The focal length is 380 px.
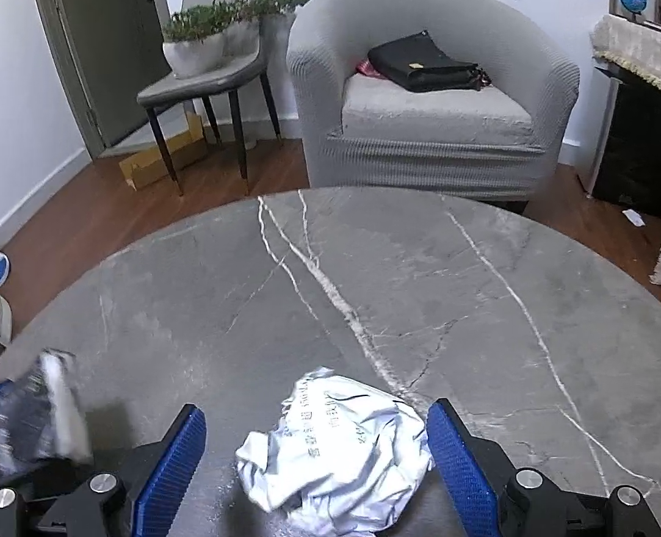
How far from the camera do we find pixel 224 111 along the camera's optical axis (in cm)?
158.0

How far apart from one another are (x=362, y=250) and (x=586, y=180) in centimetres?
139.2

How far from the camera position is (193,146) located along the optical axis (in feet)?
5.025

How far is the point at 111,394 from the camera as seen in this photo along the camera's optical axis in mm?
159

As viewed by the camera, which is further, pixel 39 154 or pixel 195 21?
pixel 39 154

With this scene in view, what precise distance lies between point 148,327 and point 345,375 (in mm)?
113

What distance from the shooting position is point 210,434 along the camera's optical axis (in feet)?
0.469

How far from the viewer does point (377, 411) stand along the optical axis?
110mm

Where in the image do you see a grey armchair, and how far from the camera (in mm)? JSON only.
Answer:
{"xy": [438, 108], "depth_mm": 824}

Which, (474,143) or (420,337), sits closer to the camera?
(420,337)

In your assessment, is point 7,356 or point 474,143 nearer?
point 7,356

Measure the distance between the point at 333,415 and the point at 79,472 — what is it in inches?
3.82

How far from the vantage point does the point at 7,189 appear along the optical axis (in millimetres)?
1401

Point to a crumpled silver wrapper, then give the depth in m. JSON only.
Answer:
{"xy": [340, 468], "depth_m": 0.096}

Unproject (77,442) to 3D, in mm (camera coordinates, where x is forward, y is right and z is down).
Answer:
(100, -90, 60)

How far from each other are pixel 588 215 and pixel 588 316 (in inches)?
47.40

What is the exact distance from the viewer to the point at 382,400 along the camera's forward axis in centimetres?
11.4

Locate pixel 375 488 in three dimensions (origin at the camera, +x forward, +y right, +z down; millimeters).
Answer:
(96, 14, 64)

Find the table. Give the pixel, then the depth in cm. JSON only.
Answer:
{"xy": [438, 285], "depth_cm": 19.5}

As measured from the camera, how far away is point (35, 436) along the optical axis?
0.297 ft
